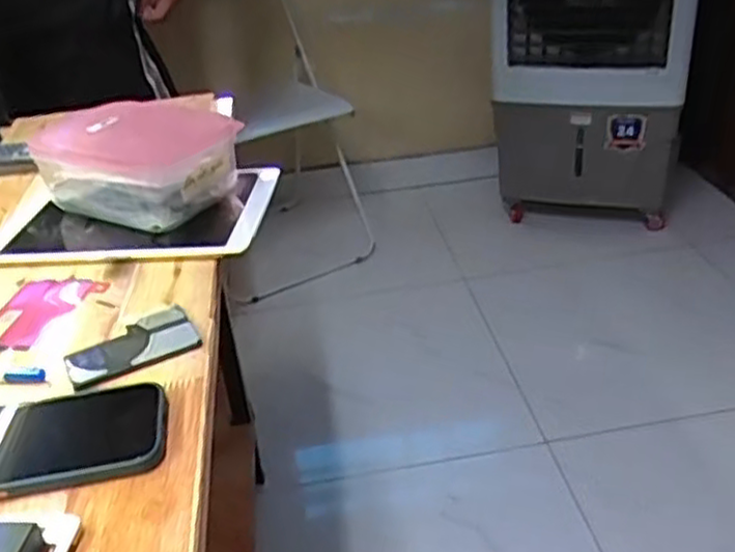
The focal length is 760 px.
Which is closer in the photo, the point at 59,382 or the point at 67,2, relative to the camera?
the point at 59,382

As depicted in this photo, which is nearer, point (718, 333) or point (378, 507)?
point (378, 507)

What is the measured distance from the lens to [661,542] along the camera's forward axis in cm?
118.7

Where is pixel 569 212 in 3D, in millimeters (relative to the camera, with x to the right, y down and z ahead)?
(462, -146, 1739)

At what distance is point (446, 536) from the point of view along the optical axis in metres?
1.205

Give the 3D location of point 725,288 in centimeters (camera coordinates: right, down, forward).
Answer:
(75.0, 2.7, 159.7)

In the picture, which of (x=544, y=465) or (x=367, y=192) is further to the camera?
(x=367, y=192)

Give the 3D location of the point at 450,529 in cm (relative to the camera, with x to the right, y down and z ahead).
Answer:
(13.2, 40.3, 120.9)

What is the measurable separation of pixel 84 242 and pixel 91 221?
0.064 feet

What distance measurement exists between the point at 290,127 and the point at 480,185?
0.493 metres

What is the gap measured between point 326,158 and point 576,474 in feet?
2.934

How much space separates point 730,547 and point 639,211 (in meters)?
0.820

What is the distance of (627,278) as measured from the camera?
161.7cm

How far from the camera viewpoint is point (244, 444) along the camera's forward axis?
3.981 ft

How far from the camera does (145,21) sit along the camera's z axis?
108.8 centimetres

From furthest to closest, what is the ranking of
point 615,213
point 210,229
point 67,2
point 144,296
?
point 615,213 > point 67,2 > point 210,229 > point 144,296

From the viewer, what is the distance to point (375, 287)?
1.720 m

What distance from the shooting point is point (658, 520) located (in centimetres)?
119.9

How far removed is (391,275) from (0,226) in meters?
1.129

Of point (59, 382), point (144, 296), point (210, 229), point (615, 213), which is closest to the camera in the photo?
point (59, 382)

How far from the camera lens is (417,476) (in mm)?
1275

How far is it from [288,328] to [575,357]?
63.0cm

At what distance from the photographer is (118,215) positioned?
2.147 ft
